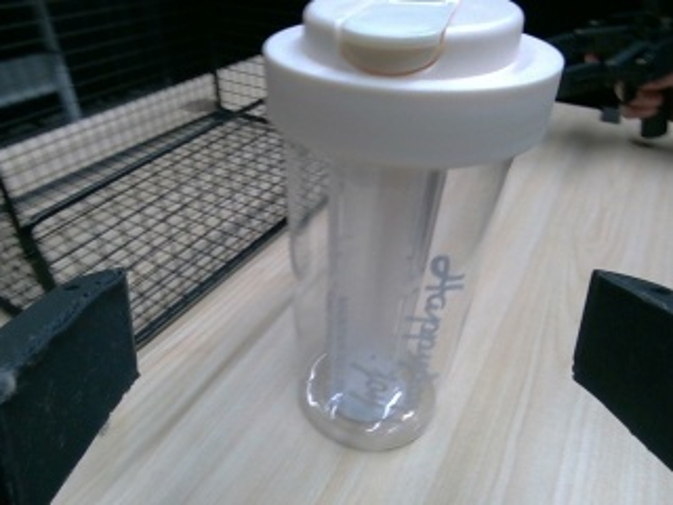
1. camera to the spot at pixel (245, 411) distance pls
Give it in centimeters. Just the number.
22.3
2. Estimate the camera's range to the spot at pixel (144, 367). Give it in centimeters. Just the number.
24.2
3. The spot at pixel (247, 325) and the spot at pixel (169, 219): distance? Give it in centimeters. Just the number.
13.3
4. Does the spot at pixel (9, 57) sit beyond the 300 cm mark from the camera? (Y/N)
N
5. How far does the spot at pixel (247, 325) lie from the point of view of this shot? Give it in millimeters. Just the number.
270
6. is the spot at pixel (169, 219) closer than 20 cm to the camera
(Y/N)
N
